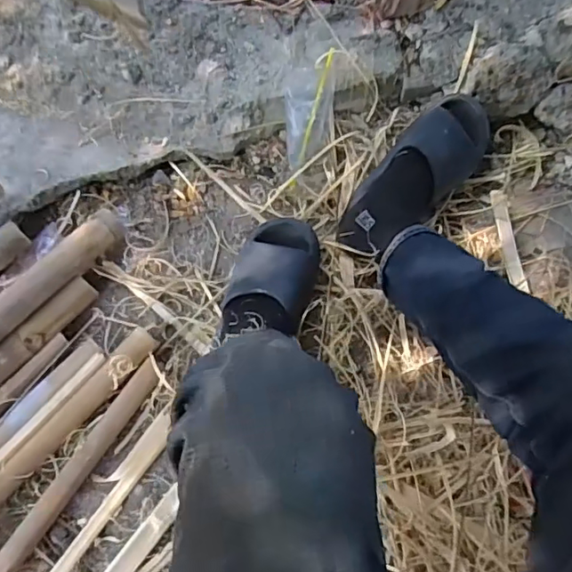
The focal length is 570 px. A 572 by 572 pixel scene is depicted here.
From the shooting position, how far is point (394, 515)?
0.720 m

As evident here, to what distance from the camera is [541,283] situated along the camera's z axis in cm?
85.2

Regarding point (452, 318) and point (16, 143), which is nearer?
point (452, 318)

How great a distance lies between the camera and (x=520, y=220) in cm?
89.9

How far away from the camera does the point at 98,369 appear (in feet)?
2.633

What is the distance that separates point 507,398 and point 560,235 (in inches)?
16.94

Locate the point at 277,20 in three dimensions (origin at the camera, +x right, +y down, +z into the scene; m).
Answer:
(-0.016, -0.460, 0.991)

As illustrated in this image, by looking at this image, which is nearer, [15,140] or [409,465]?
[409,465]

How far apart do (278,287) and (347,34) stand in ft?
1.574

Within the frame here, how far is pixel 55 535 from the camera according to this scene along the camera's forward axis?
75.0 centimetres

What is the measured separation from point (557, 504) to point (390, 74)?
737 millimetres

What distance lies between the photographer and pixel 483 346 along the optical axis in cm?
59.1

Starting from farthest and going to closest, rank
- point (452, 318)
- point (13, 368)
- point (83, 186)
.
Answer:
point (83, 186)
point (13, 368)
point (452, 318)

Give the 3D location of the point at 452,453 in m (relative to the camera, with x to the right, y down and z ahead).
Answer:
(0.219, 0.220, 0.743)

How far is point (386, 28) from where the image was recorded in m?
0.976

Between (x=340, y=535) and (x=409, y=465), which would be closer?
(x=340, y=535)

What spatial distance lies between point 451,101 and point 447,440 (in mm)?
514

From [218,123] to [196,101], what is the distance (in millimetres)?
55

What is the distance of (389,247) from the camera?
0.770 m

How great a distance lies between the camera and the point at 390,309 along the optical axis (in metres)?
0.815

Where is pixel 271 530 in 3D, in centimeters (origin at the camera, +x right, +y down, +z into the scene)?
(-0.7, 11.4, 26.2)

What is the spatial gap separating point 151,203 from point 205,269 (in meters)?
0.159

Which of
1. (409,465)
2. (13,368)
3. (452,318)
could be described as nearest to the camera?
(452,318)
